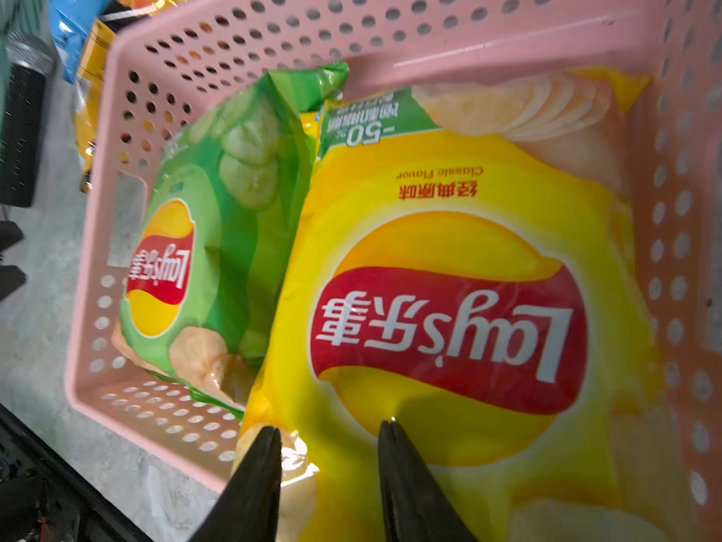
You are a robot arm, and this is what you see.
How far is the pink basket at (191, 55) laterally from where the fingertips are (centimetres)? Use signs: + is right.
-10.0
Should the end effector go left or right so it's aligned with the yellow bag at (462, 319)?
right
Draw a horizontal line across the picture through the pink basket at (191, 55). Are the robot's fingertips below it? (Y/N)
Y.
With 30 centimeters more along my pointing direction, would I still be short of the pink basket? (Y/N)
N.
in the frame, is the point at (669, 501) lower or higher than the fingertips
Lower.
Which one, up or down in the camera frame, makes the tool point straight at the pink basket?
up
